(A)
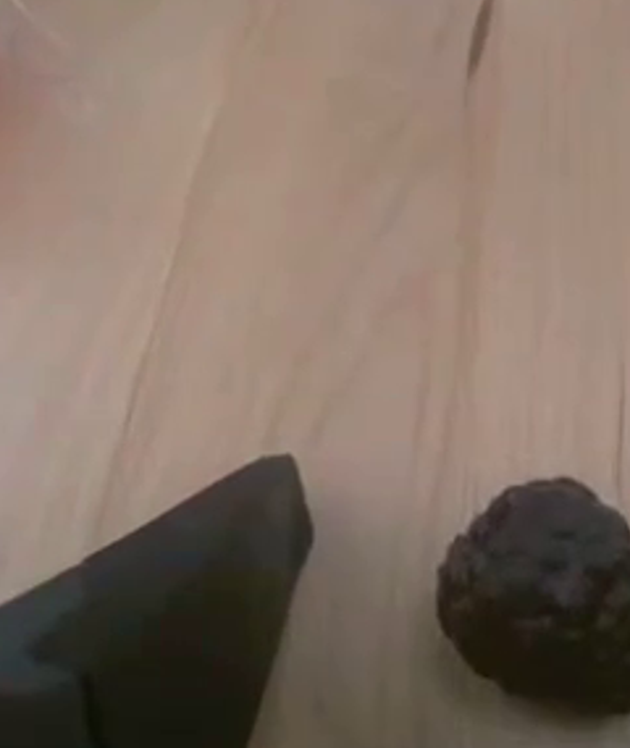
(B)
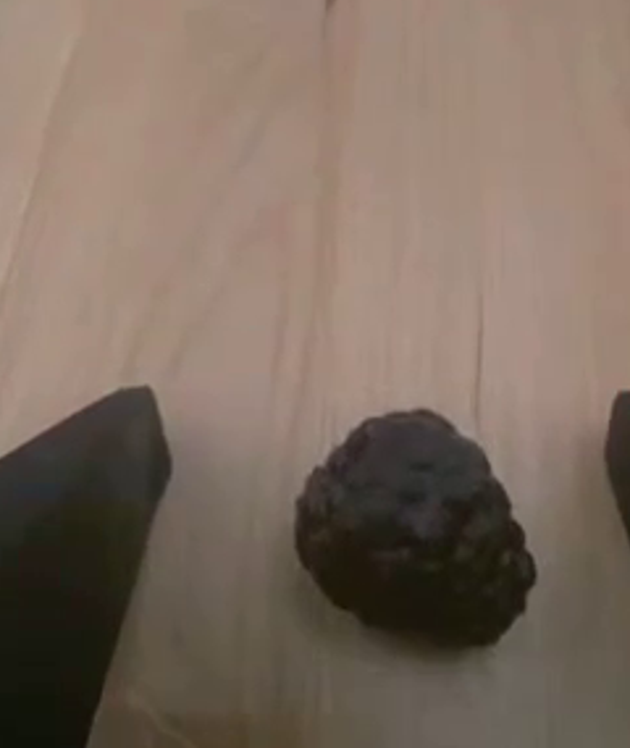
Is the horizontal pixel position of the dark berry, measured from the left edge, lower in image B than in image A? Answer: Yes.
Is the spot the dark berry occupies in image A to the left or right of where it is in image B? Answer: Right.
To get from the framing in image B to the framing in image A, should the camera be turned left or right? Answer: Left.
